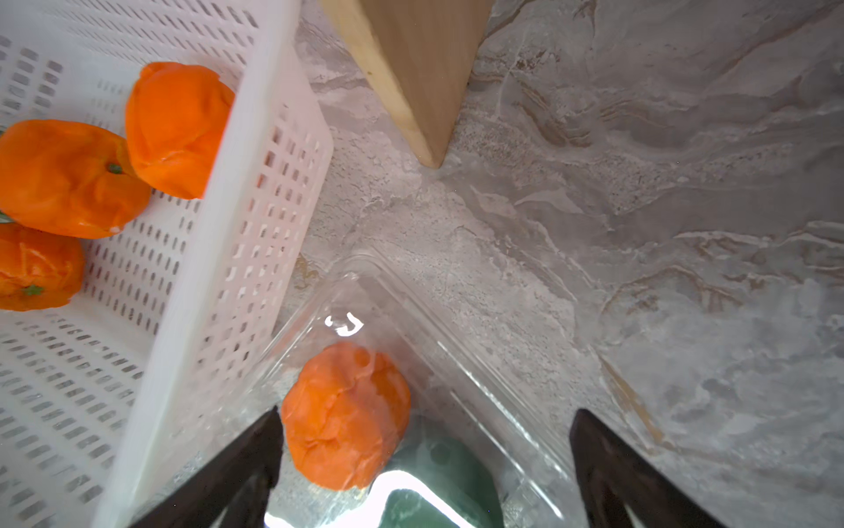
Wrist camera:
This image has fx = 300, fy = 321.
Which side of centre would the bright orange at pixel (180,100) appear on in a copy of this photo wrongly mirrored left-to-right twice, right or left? left
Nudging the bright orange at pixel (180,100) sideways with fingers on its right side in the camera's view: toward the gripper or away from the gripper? away from the gripper
